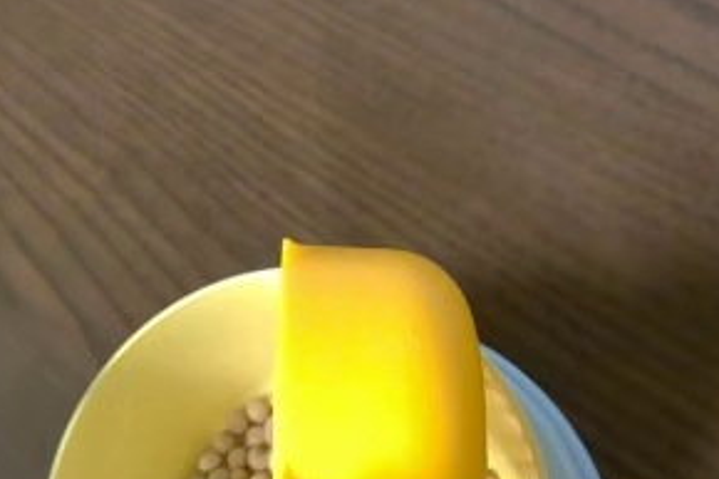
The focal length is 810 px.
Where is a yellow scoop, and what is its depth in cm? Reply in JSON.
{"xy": [380, 358], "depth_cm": 11.5}
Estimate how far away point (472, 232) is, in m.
0.265
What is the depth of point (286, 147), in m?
0.305
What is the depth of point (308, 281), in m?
0.122
